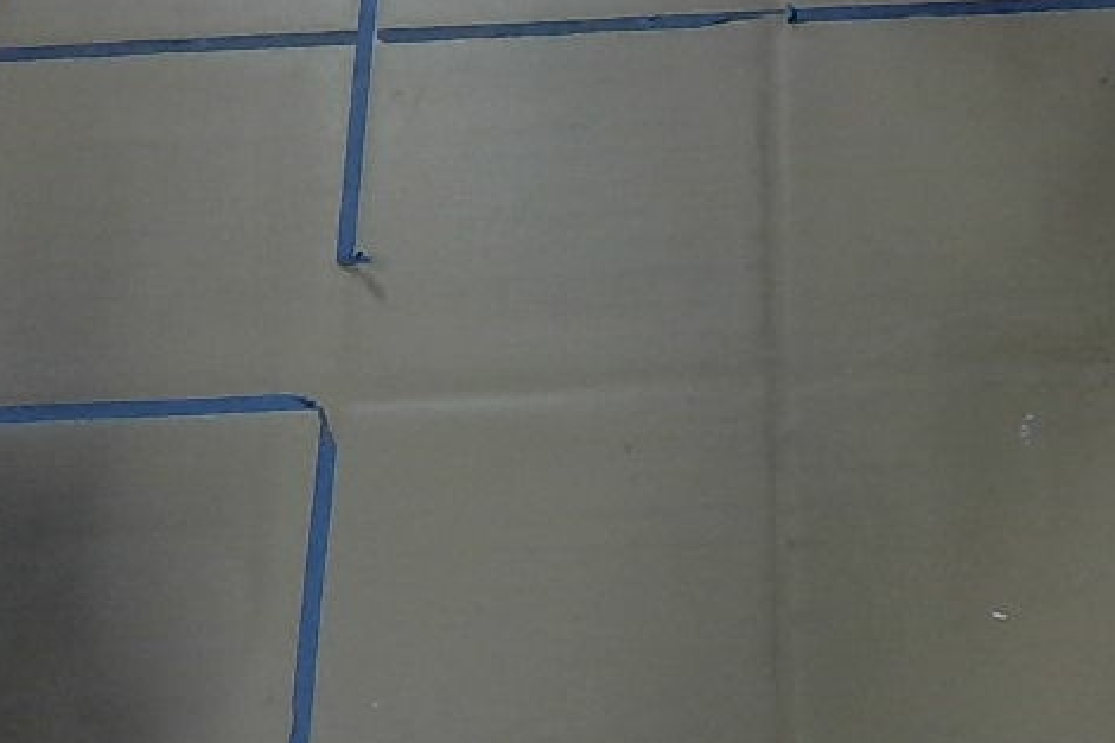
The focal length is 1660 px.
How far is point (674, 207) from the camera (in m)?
0.936
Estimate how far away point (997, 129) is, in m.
0.943
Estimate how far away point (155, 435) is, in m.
0.896
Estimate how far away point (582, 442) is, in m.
0.874
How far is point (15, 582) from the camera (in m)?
0.864
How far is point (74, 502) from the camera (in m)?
0.878
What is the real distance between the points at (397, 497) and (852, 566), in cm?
24.1
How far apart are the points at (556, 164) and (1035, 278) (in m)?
0.279
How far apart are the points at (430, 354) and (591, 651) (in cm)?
19.4
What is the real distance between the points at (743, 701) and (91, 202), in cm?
47.9
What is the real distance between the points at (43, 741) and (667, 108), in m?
0.475
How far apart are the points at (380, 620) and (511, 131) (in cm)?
29.7
